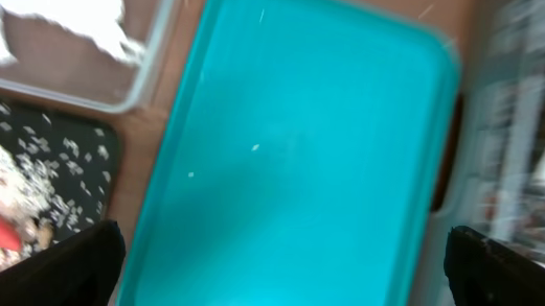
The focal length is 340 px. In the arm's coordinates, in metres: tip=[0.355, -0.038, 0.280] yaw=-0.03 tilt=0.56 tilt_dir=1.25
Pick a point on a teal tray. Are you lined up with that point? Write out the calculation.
Teal tray: at (286, 208)
Going straight down, the gripper lands at: (237, 168)
Offset right in the picture: about 0.055 m
Offset up in the picture: about -0.044 m
Picture right, in the arm's axes = (cos(yaw), sin(yaw)) = (cos(-0.03), sin(-0.03)) = (1.000, -0.030)
Picture up, in the arm's axes = (-sin(yaw), cos(yaw)) = (0.030, 1.000)
Move = offset right * picture right + offset up * picture up = 0.055 * (1.000, -0.030) + (-0.044) * (0.030, 1.000) = (0.054, -0.046) m
Goal = tip + move = (0.355, -0.038) + (0.054, -0.046) = (0.409, -0.084) m
Length of the move = sqrt(0.054^2 + (-0.046)^2) = 0.071 m
Lined up (within 0.02 m)? 0.071 >= 0.02, so no
